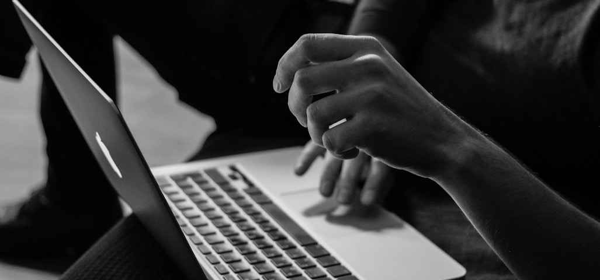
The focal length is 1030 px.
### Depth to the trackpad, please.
103.7 centimeters

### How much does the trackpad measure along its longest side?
12.3 centimeters

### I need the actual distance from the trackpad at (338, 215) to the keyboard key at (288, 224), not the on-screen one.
6.4 centimeters

